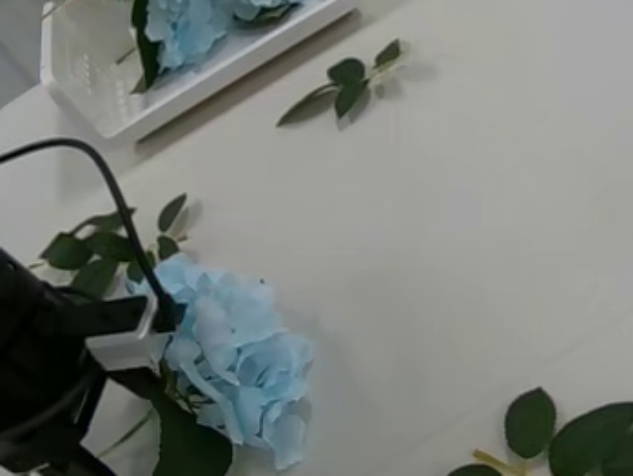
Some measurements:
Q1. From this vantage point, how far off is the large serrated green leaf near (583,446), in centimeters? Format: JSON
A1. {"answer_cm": 37.4}

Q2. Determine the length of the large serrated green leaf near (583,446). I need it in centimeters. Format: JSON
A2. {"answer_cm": 5.5}

